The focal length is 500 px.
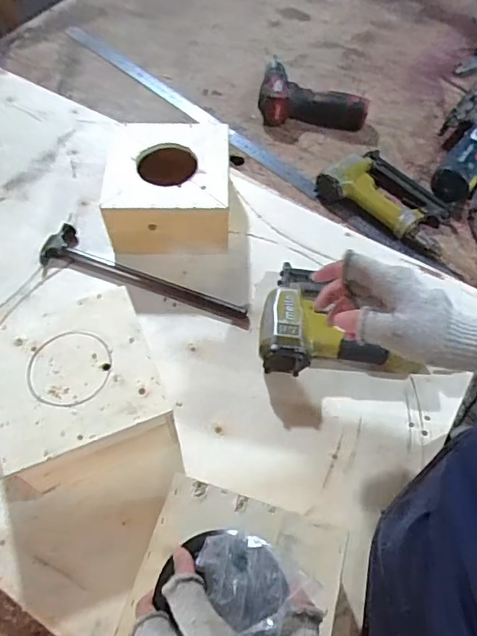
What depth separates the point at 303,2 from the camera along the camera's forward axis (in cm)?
111.6

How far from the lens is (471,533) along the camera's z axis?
309 mm

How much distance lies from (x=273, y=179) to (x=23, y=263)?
0.408 metres

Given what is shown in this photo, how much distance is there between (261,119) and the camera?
2.924 feet

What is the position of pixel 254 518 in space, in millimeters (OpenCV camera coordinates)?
(14, 180, 445)

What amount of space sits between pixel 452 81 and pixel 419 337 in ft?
2.422

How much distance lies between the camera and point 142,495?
543 millimetres

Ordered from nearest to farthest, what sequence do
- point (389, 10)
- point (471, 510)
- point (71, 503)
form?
1. point (471, 510)
2. point (71, 503)
3. point (389, 10)

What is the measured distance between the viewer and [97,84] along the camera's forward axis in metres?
0.963

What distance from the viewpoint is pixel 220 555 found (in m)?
0.362

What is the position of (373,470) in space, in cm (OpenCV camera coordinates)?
(15.2, 17.2, 55.8)

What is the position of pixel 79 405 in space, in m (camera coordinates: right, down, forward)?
(-0.157, 0.087, 0.492)

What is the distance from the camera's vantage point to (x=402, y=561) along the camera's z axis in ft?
1.294

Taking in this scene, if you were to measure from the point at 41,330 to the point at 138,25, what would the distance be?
2.771ft

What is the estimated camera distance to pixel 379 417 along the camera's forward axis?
59.2 centimetres

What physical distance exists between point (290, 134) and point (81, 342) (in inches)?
22.24

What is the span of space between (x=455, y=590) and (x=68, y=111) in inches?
34.68

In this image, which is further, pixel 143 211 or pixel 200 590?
pixel 143 211

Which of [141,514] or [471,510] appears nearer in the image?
[471,510]

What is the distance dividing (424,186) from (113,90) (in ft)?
1.986

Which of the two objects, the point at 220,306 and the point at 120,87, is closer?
the point at 220,306

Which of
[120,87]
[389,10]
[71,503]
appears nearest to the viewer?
[71,503]

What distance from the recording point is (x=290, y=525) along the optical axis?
44.2cm
